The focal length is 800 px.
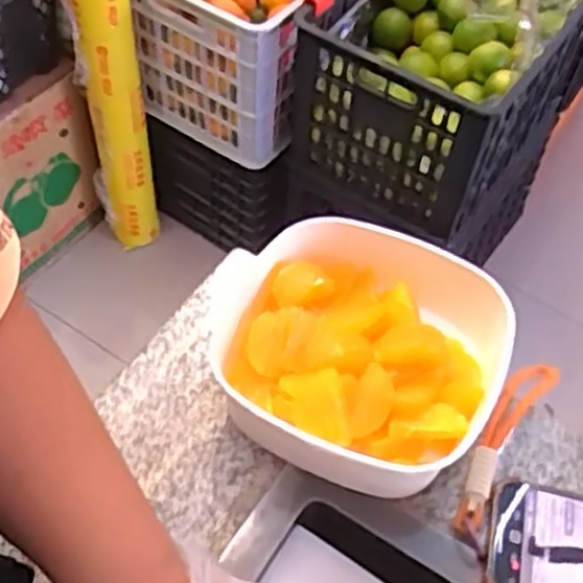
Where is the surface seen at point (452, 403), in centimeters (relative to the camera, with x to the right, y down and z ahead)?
(9.8, 6.8, 48.5)

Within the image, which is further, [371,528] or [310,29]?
[310,29]

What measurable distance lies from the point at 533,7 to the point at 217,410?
1.121m

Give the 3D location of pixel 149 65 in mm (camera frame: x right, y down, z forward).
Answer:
(-263, -421, 1486)

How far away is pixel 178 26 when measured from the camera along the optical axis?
4.479ft

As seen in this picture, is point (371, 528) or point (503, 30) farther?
point (503, 30)

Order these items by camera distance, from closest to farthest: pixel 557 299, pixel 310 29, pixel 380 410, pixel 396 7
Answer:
1. pixel 380 410
2. pixel 310 29
3. pixel 396 7
4. pixel 557 299

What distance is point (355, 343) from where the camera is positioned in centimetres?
51.5

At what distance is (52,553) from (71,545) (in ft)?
0.038

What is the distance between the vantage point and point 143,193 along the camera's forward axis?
167.5 centimetres

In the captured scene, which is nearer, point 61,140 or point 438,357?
point 438,357

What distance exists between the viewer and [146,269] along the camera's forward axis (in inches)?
73.63

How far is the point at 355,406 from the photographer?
18.96 inches

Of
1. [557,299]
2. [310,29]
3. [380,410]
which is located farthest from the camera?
[557,299]

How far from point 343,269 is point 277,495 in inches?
6.67

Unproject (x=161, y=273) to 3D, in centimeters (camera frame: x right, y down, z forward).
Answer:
(-30.4, -4.3, 187.0)

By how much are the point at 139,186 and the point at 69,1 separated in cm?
45.6

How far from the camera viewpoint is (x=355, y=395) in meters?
0.484

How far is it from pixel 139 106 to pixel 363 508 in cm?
116.9

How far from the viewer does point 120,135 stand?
1.508 metres

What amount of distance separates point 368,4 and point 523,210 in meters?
0.604

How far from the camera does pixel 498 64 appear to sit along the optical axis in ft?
4.368

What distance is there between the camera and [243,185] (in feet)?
5.234
